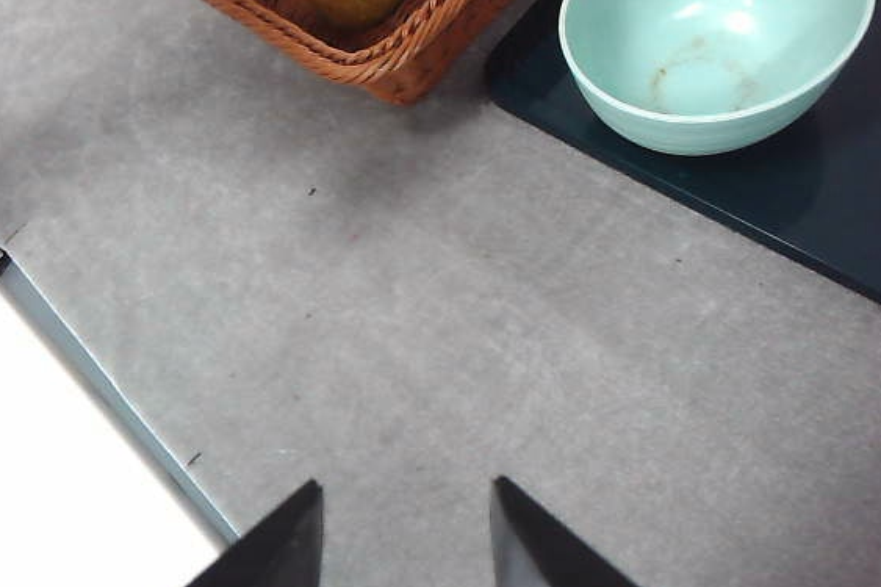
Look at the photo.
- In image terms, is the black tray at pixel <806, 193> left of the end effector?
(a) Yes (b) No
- (b) No
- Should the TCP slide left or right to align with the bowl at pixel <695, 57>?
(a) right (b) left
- (a) right
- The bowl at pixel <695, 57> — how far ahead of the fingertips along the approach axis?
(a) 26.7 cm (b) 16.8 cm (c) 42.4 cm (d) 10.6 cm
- (a) 26.7 cm
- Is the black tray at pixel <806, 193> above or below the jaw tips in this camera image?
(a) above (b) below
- (a) above
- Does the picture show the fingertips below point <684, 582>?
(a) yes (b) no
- (b) no
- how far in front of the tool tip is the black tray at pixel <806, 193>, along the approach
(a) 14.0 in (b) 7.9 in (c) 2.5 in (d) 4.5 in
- (b) 7.9 in
